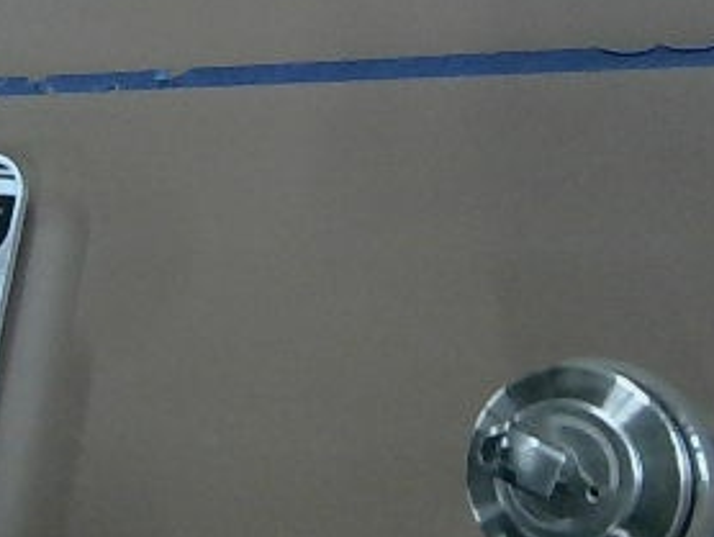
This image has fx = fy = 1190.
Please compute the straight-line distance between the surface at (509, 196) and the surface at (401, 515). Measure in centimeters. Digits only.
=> 12.9
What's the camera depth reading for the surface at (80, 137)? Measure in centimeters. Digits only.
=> 55.2
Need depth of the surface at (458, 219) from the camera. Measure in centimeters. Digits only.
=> 47.9
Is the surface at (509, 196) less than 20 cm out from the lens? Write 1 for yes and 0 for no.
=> 0
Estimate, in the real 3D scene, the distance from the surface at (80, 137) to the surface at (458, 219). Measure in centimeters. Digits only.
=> 19.0
